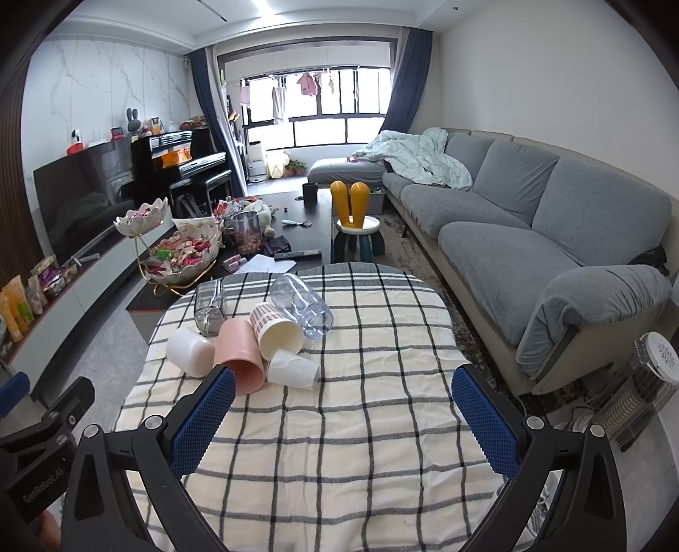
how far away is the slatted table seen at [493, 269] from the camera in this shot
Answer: not in frame
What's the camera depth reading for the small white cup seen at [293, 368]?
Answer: 32.9 cm
